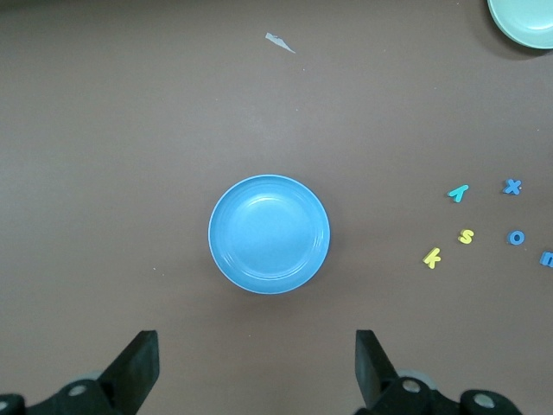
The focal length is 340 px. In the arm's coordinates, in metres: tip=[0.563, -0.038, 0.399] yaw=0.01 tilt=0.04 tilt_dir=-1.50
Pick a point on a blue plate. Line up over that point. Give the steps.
Blue plate: pixel (269, 234)
Going straight down, the gripper lands at: (272, 217)
Offset right in the picture ≈ -0.006 m
Offset up in the picture ≈ -0.028 m
Picture right, in the arm's axes = (cos(yaw), sin(yaw)) = (cos(0.01), sin(0.01)) = (1.000, 0.010)
Picture up, in the arm's axes = (-sin(yaw), cos(yaw)) = (-0.010, 1.000)
Move = offset right · picture right + offset up · picture up = -0.006 · (1.000, 0.010) + (-0.028) · (-0.010, 1.000) = (-0.006, -0.028) m
New position = tip + move = (0.563, -0.038) + (-0.006, -0.028) = (0.557, -0.066) m
Length of the move = √((-0.006)² + (-0.028)²) = 0.029 m
Lined up before moving (within 0.02 m)? 0.029 ≥ 0.02, so no
